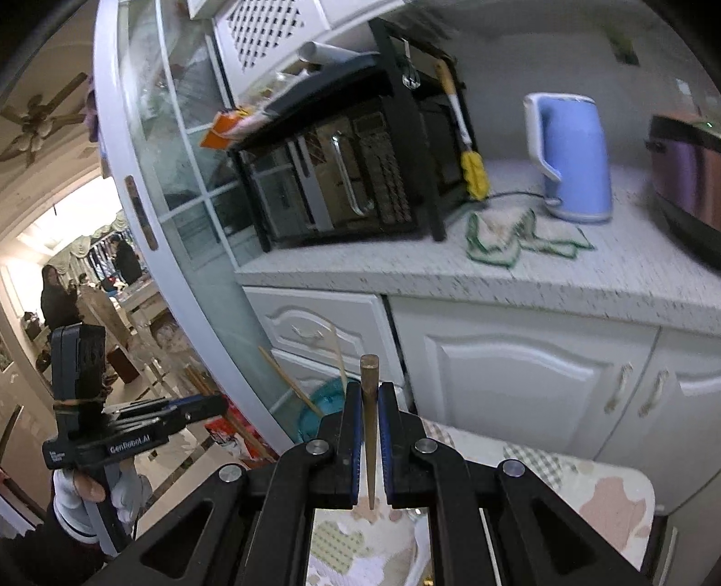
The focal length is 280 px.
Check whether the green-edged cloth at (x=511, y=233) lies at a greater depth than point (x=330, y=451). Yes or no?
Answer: yes
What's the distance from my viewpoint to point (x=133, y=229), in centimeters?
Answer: Roughly 51.3cm from the viewpoint.
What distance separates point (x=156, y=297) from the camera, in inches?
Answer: Around 54.7in.
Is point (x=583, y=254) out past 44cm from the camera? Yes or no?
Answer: no
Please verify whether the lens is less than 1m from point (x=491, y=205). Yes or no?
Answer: yes
